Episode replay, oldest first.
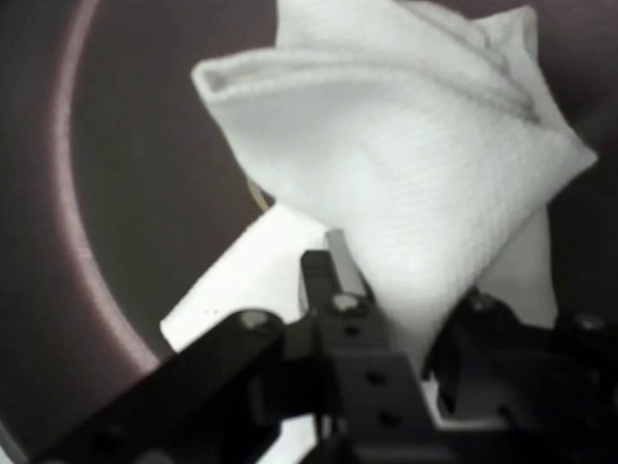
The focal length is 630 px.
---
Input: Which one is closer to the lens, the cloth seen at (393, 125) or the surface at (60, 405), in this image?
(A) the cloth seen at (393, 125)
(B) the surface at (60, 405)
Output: A
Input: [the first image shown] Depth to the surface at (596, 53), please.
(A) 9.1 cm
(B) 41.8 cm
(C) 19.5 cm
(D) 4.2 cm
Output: C
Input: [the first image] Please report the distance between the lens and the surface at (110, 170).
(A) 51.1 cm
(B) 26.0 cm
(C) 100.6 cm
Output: B
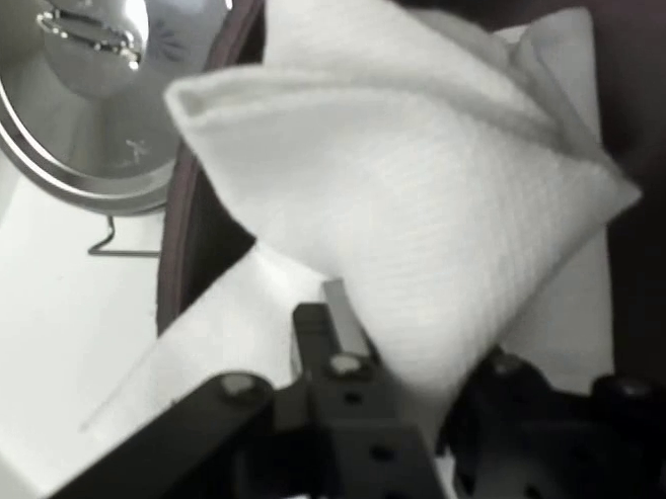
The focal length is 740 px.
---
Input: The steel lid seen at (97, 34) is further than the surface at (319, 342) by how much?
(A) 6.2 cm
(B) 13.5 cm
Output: A
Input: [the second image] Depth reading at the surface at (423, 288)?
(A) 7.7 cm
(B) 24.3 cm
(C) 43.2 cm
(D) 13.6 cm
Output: D
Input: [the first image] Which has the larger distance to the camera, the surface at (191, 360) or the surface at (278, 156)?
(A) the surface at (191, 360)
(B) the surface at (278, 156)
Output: B
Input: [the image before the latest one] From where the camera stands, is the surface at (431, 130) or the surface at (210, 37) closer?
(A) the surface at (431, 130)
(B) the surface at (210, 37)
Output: A
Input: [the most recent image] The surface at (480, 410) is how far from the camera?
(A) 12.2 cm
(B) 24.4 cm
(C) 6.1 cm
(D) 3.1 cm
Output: A
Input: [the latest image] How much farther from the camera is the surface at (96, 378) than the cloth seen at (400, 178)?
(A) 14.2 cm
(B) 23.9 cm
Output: A
